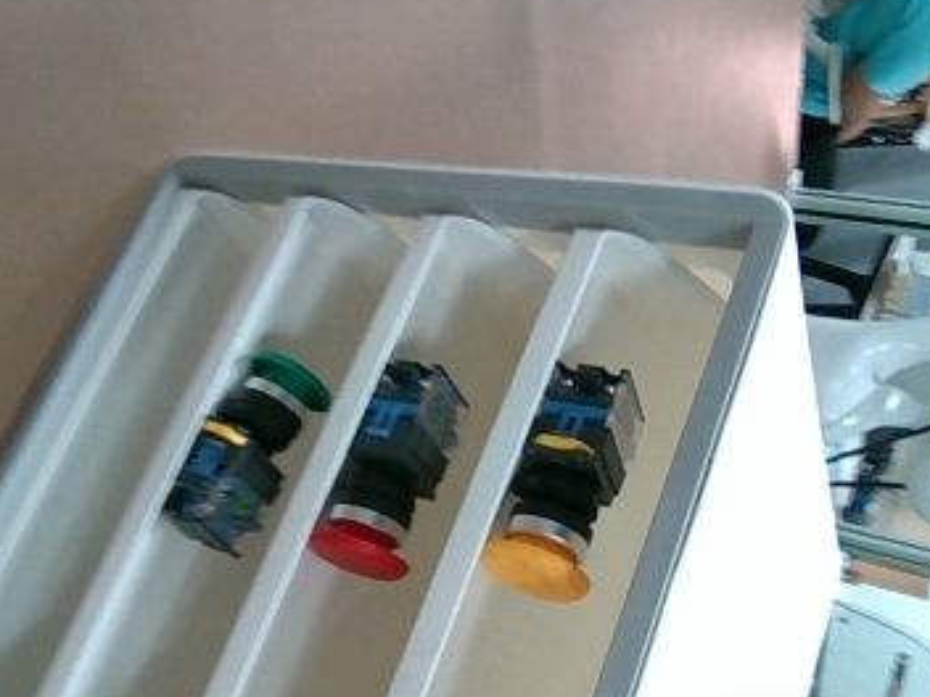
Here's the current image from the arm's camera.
Prompt: If a spotlight sweeping sideways lit the red-capped located at column 376, row 508 first and then the button located at column 545, row 513, which way was it moving, left or right?
Response: right

Prompt: Suppose the frame were flipped horizontally; would the green-capped located at column 244, row 452 then be leftward of the button located at column 545, row 513?
Response: no

Prompt: Starting at the middle of the photo, does the path to the green-capped located at column 244, row 452 head towards or away from the right border?
Response: away from

